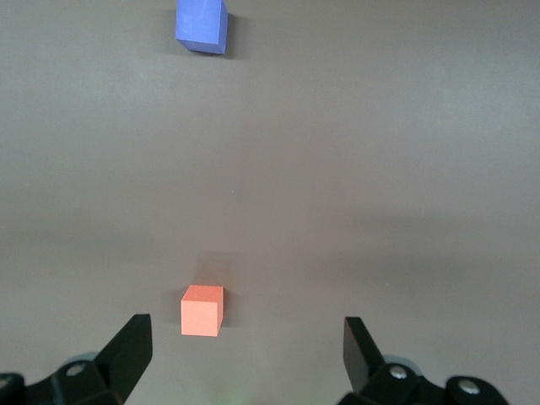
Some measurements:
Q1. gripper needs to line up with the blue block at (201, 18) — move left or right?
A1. left

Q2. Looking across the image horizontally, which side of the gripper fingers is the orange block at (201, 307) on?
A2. left

